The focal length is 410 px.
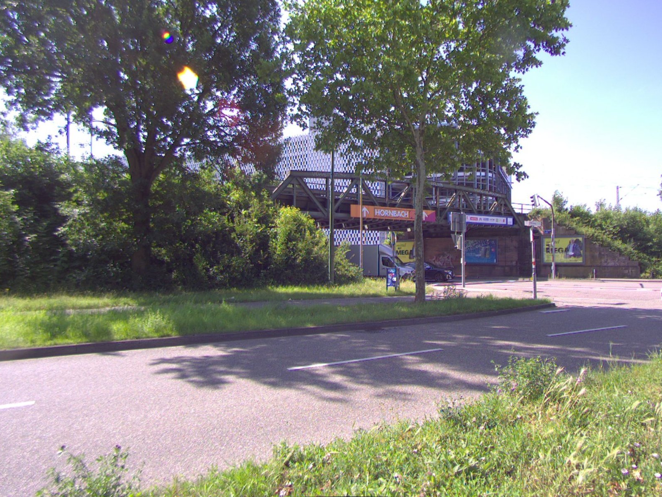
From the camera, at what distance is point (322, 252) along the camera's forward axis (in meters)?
23.9

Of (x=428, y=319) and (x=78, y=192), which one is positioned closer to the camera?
(x=428, y=319)

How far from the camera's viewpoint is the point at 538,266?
41889mm

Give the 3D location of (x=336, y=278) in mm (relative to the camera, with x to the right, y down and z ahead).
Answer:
(352, 1652, 22950)

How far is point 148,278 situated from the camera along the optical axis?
1910 cm

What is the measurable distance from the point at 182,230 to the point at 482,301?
1403 centimetres

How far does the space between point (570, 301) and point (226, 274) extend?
15.5 metres

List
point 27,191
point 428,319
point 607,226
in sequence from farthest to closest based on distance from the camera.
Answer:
point 607,226
point 27,191
point 428,319

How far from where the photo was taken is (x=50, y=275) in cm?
1774

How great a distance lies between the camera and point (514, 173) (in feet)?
49.8

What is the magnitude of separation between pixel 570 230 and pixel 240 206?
33.8 metres

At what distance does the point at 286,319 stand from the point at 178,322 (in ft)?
7.92

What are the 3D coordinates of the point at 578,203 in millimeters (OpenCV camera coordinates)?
(27433, -4842, 44080)

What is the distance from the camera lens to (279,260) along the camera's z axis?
859 inches

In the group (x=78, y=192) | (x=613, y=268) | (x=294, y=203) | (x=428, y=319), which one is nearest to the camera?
(x=428, y=319)

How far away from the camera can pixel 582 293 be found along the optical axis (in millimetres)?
19752

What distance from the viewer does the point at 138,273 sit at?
18799 millimetres

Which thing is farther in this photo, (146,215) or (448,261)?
(448,261)

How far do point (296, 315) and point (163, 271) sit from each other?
11460 millimetres

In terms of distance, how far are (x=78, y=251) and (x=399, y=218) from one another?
2557cm

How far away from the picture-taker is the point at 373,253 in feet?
101

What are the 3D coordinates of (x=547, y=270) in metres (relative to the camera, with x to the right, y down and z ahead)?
(22.56, 2.23, 41.46)

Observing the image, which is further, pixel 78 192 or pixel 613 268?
pixel 613 268
